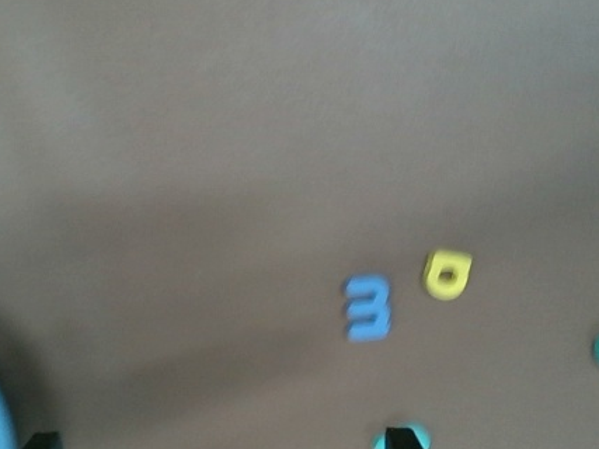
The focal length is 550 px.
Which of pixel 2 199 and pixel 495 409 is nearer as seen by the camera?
pixel 2 199

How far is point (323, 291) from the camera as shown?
323 millimetres

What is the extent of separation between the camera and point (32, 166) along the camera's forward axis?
287 millimetres

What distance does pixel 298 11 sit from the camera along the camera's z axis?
11.53 inches

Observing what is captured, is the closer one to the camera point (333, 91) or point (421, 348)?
point (333, 91)

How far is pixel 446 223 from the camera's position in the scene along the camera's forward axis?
326mm

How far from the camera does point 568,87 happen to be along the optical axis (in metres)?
0.32

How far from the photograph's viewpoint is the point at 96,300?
0.30m

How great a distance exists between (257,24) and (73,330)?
201mm

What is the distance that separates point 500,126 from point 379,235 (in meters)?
0.09

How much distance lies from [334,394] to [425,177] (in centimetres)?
14.2

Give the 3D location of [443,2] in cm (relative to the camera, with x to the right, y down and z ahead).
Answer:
(7.8, -12.1, 30.3)

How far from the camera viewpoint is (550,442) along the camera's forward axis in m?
0.36

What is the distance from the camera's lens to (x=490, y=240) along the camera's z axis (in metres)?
0.33

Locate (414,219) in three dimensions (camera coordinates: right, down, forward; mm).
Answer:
(66, -3, 323)

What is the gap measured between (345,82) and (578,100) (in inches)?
5.36

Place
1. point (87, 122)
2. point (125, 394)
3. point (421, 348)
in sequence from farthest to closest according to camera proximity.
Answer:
point (421, 348), point (125, 394), point (87, 122)

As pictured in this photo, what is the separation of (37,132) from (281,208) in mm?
140

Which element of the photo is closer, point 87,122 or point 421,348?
point 87,122

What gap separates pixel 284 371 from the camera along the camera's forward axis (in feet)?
1.08

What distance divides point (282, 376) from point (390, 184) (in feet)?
0.43

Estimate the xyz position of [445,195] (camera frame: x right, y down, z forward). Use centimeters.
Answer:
(8.4, -1.7, 32.3)

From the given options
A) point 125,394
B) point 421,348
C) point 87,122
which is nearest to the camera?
point 87,122
